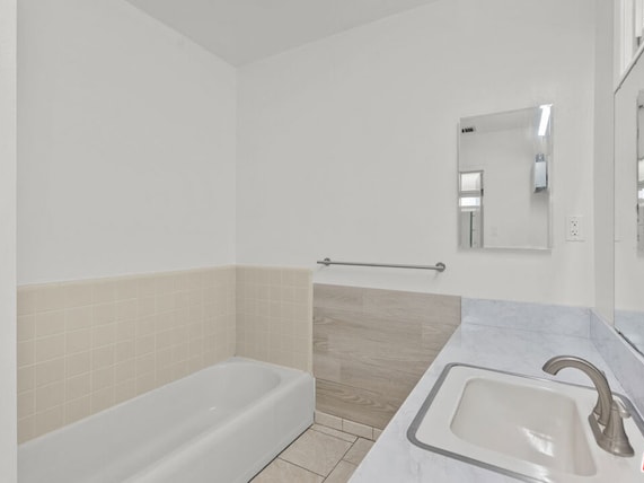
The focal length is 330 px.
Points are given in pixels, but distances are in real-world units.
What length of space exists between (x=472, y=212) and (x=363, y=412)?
1.31 meters

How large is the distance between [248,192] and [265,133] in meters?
0.44

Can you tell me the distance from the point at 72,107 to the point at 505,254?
7.22 feet

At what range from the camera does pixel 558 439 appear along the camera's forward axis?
35.0 inches

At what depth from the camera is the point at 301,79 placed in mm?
2212

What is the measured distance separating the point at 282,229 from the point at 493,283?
1.34 m

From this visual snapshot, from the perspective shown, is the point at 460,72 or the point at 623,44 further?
the point at 460,72

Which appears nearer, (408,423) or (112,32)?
(408,423)

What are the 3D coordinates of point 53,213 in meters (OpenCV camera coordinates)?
(-1.22, -0.13, 1.56)

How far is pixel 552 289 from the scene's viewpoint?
147 centimetres

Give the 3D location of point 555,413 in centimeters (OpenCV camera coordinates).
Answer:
(68, 50, 93)

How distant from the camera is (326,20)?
1952 mm

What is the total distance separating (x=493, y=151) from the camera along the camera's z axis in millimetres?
1602

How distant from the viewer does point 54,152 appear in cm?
156

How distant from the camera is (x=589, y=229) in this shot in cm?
141

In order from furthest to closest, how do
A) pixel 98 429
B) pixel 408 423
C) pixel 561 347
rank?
pixel 98 429
pixel 561 347
pixel 408 423

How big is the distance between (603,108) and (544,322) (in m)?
0.93

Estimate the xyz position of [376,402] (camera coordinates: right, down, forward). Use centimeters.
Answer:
(32, 94, 192)

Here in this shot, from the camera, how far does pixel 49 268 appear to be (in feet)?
5.03

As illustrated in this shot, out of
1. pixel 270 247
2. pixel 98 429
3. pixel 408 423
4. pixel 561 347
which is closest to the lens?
pixel 408 423

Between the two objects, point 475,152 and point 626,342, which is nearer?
point 626,342

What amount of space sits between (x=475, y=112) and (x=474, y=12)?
516mm

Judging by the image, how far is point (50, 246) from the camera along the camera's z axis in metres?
1.54
